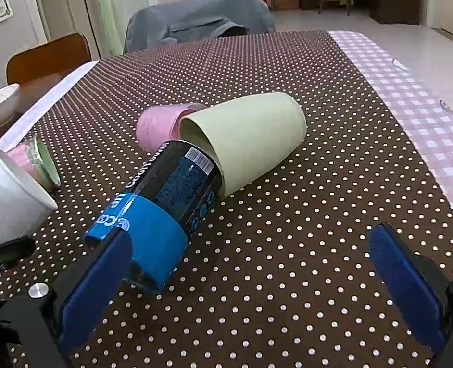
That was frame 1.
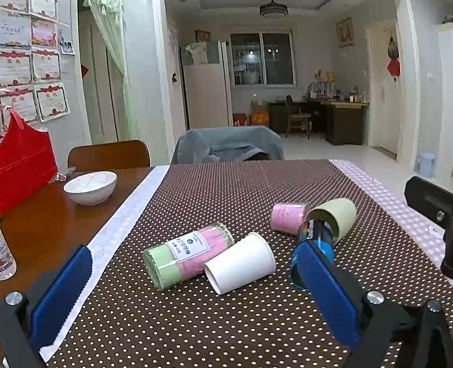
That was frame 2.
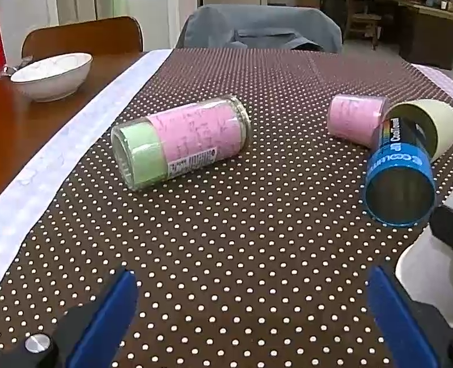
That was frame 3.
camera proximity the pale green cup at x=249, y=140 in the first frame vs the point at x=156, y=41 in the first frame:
The pale green cup at x=249, y=140 in the first frame.
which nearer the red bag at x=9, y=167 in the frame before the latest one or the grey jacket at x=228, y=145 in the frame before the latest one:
The red bag.
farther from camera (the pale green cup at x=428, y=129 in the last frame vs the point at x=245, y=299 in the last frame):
The pale green cup at x=428, y=129 in the last frame.
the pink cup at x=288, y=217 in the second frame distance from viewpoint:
17.6 in.
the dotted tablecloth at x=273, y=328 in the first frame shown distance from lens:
6.9 in.
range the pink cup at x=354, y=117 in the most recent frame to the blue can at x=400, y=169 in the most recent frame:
5.4 in.
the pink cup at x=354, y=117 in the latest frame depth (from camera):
15.1 in.
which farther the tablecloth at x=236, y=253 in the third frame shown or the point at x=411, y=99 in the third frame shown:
The point at x=411, y=99 in the third frame shown.
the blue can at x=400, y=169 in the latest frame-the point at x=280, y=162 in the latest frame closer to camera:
The blue can at x=400, y=169 in the latest frame.
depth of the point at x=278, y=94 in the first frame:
10.4 in.
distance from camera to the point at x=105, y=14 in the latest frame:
82.9 in.
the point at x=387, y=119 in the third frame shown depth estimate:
14.2 in.
